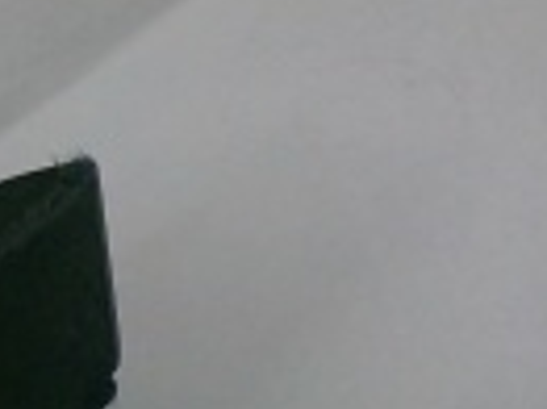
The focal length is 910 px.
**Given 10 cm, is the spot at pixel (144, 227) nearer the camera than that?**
no

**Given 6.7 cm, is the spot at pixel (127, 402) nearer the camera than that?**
no

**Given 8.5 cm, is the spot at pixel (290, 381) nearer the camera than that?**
no

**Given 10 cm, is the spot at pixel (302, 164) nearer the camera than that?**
no

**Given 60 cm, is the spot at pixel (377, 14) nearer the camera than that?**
yes

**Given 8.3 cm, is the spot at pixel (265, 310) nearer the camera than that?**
no

